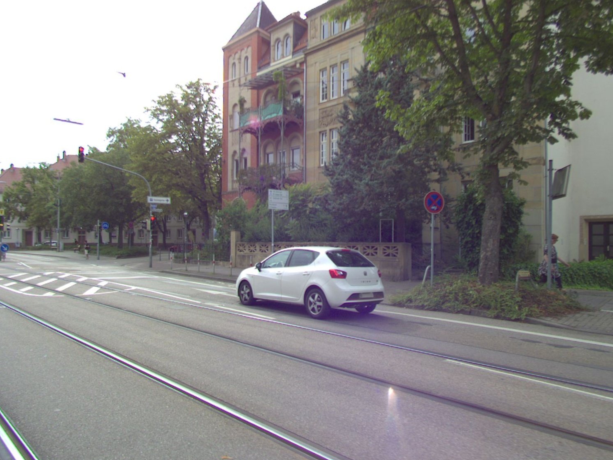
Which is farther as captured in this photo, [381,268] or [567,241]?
[567,241]

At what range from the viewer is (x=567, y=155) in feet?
71.8

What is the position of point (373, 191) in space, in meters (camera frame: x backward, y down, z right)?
(-14.91, -1.35, 2.40)

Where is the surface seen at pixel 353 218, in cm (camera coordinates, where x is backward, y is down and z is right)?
(-1892, -51, 215)

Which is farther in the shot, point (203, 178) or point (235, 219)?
point (203, 178)

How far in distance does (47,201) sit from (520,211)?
67.8m

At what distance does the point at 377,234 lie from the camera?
19.4m

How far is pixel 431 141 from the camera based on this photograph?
50.1ft

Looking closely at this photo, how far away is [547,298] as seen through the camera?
30.8 ft

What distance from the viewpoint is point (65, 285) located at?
13571 mm

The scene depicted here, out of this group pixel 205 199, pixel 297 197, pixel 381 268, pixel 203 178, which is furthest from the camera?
pixel 203 178

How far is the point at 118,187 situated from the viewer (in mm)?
40360

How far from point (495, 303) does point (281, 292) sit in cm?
480

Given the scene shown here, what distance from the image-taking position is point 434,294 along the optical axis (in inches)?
420

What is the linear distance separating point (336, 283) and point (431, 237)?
13584 millimetres

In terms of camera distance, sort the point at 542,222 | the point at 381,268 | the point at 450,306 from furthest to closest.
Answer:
the point at 542,222, the point at 450,306, the point at 381,268

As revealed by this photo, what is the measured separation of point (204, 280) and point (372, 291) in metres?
11.2

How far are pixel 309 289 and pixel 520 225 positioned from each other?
8.52m

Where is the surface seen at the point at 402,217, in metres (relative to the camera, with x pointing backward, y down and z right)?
(-16.81, -0.50, 3.87)

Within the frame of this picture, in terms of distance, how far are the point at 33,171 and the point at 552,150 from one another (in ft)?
263

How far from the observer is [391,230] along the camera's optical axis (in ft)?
63.6

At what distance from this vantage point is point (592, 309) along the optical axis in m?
9.39

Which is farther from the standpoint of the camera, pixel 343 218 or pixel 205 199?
pixel 205 199
